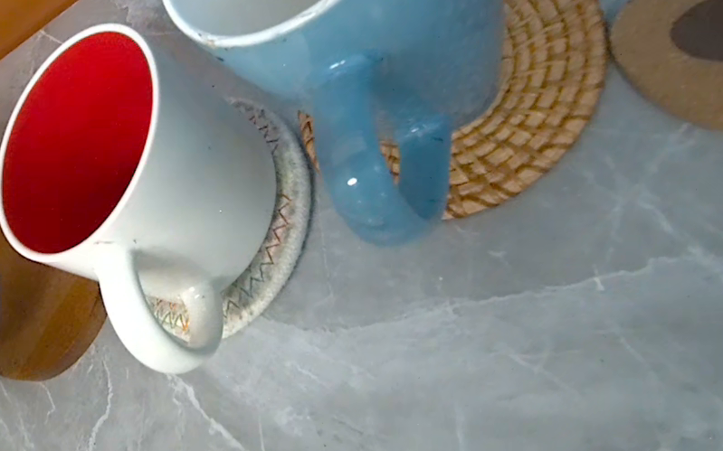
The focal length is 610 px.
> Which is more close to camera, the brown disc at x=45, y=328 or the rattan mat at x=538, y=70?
the rattan mat
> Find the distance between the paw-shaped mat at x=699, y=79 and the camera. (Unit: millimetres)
about 209 mm
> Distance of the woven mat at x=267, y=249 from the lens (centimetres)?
about 24.9 cm
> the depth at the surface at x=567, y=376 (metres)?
about 0.208 m
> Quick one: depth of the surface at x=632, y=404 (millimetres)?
about 201 mm
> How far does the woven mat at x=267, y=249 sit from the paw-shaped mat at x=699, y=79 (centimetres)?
about 14.3 cm
